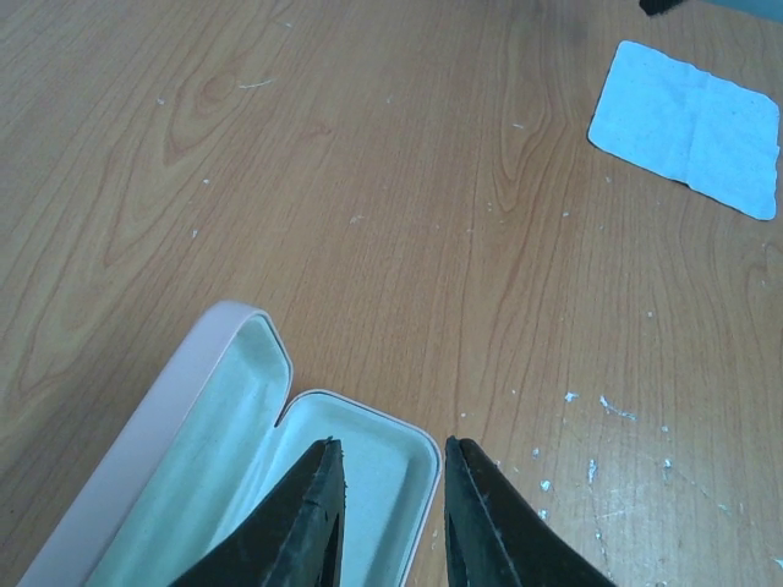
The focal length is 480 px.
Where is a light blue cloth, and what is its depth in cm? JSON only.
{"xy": [673, 119], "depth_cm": 35.1}
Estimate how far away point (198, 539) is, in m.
0.172
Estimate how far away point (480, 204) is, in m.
0.285
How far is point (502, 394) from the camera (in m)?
0.230
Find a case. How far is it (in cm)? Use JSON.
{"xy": [211, 439], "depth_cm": 17.2}
